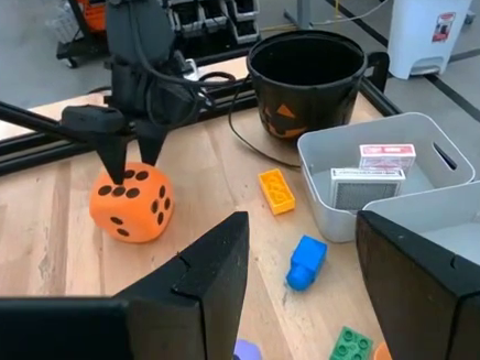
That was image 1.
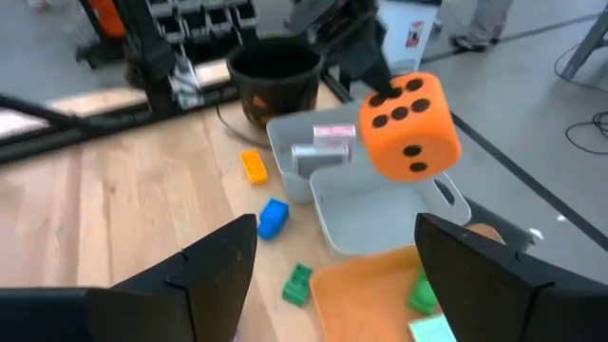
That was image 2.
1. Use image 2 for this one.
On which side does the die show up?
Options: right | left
right
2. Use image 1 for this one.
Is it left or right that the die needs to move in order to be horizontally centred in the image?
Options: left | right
right
